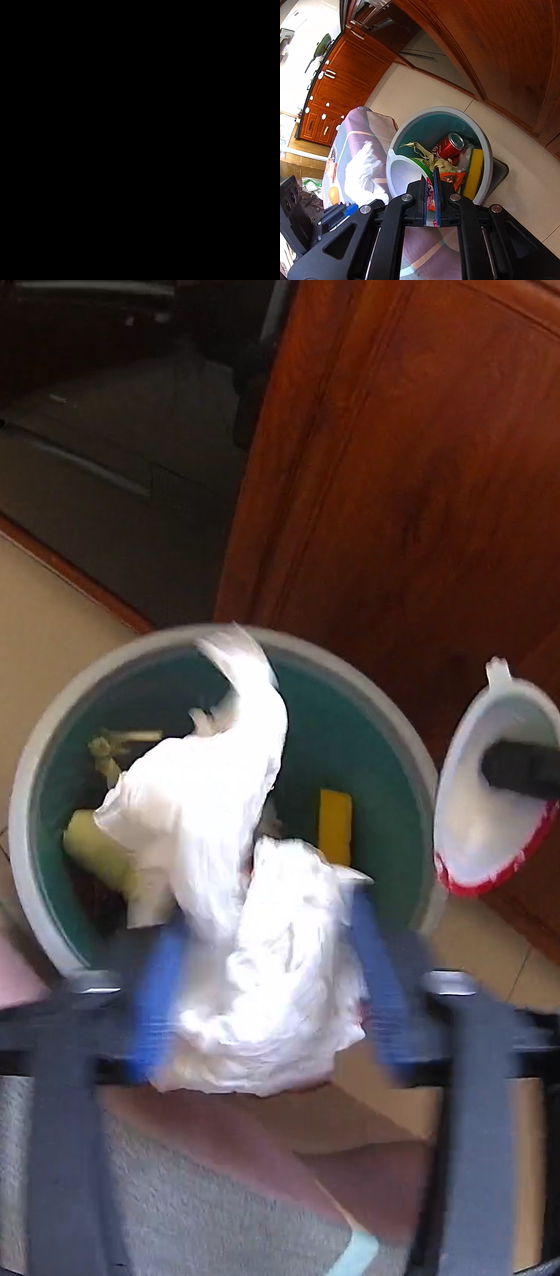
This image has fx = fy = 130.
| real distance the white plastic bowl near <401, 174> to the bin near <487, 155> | 126mm |
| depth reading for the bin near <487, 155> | 177mm |
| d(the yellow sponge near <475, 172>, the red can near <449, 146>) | 101mm |
